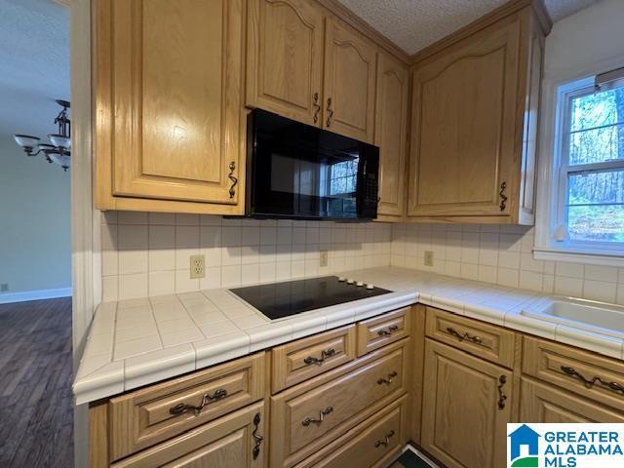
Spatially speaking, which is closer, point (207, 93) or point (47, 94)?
point (207, 93)

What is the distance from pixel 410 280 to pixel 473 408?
0.69m

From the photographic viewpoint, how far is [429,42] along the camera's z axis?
5.25 feet

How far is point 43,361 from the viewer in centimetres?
237

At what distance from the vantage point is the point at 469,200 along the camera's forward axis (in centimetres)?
148

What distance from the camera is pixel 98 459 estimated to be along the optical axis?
24.7 inches

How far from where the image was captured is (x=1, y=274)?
12.8 feet

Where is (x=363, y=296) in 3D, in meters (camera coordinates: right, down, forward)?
(0.24, 0.30, 1.29)

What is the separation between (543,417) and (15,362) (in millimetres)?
3670

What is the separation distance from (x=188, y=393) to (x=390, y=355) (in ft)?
3.09

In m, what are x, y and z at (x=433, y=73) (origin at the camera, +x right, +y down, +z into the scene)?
(0.73, -0.96, 1.64)

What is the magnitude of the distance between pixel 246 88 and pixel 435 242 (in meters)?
1.59

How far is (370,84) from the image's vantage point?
1516 mm

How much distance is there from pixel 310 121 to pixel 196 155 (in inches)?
21.8

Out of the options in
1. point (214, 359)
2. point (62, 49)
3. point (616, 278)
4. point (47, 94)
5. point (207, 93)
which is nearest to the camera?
point (214, 359)

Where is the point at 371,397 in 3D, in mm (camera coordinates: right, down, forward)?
(276, 751, 1253)

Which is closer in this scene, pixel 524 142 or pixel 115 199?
pixel 115 199

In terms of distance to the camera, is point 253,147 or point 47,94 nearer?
point 253,147

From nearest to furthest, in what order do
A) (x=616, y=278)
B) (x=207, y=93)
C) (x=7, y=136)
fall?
(x=207, y=93), (x=616, y=278), (x=7, y=136)

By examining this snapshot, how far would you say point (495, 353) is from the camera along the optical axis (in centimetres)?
116

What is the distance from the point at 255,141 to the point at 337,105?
545 millimetres

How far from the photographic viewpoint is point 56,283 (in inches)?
170

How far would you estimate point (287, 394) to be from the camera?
94 cm
